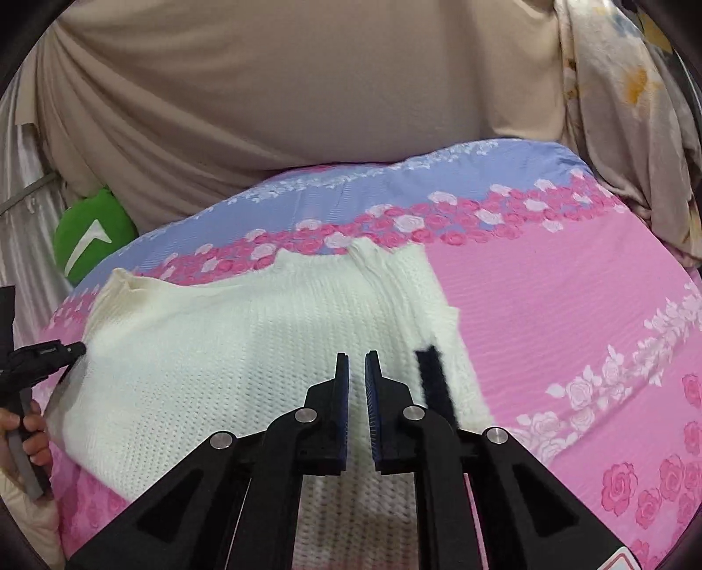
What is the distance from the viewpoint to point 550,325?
0.569 feet

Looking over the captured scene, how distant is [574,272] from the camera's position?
20.4 centimetres

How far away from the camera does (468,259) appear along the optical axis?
250mm

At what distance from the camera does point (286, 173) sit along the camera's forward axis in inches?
21.36

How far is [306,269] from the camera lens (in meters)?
0.246

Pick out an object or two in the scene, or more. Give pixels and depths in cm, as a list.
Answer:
- sweater [220,351]: 17.5 cm
- bed [571,308]: 17.8 cm

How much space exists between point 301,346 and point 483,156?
430 mm

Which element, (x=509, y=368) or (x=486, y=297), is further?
(x=486, y=297)

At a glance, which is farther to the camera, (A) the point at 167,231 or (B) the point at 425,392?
(A) the point at 167,231

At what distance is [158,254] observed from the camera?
1.407 feet

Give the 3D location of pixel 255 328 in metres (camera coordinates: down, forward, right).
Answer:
(0.023, 0.188, -0.070)

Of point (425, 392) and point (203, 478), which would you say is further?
point (425, 392)

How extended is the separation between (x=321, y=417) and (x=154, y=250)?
0.552 metres

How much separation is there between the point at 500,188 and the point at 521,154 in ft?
0.374

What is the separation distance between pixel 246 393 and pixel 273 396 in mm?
19

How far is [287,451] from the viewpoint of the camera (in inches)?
2.48

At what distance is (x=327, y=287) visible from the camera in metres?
0.206

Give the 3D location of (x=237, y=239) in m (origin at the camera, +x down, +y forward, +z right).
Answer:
(-0.089, 0.392, -0.179)
